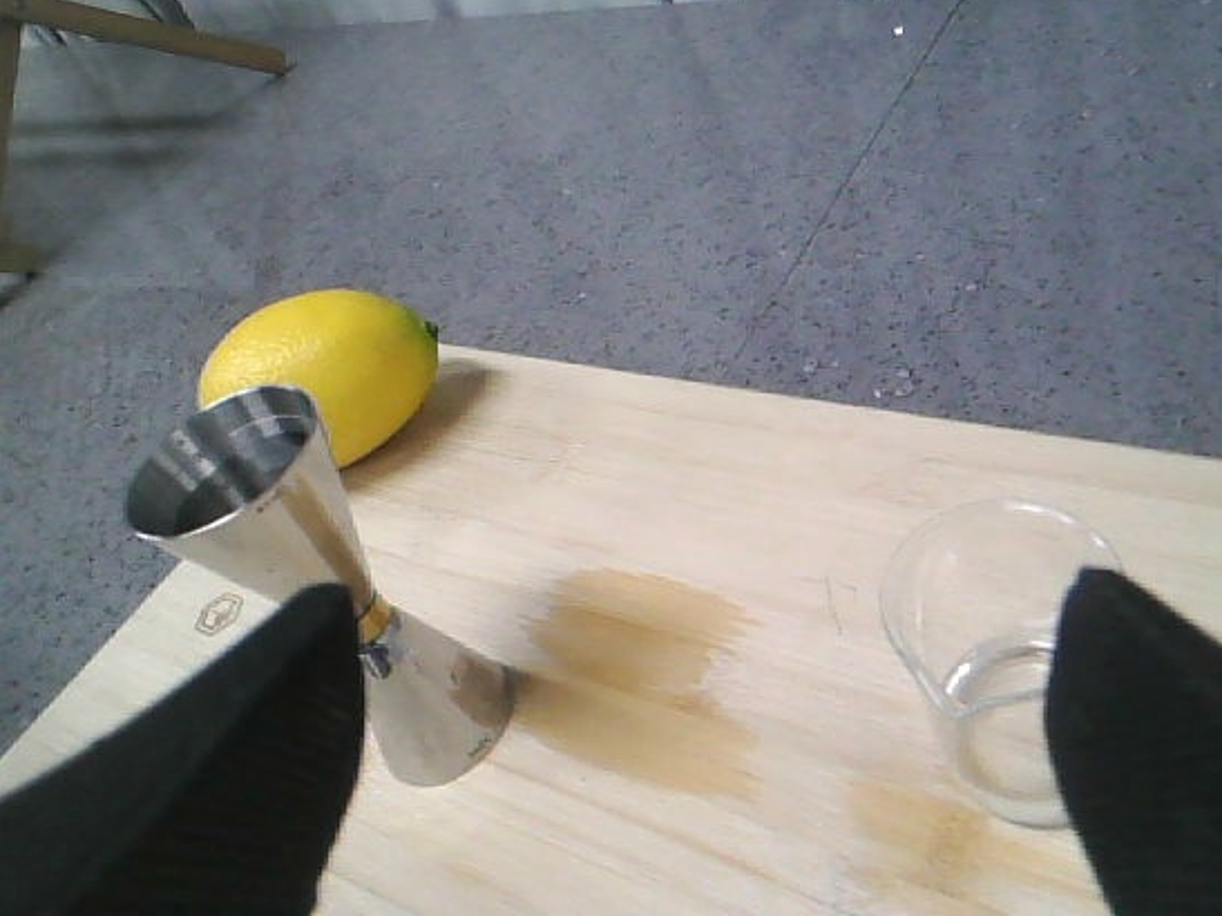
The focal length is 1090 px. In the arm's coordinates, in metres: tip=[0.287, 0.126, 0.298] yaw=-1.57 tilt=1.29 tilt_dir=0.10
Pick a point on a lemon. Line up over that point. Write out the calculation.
Lemon: at (356, 347)
Going straight down, the gripper lands: below the picture
Offset right in the picture ~ -0.163 m
Offset up in the picture ~ 0.238 m
Picture right, in the arm's axes = (cos(yaw), sin(yaw)) = (cos(-1.57), sin(-1.57)) = (0.001, -1.000)
Picture up, in the arm's axes = (-sin(yaw), cos(yaw)) = (1.000, 0.001)
Move = offset right * picture right + offset up * picture up = -0.163 * (0.001, -1.000) + 0.238 * (1.000, 0.001) = (0.238, 0.163) m
Goal = tip + move = (0.287, 0.126) + (0.238, 0.163) = (0.525, 0.289) m
Length of the move = sqrt(0.238**2 + 0.163**2) = 0.288 m
Already lined up (within 0.02 m)? 0.288 >= 0.02, so no
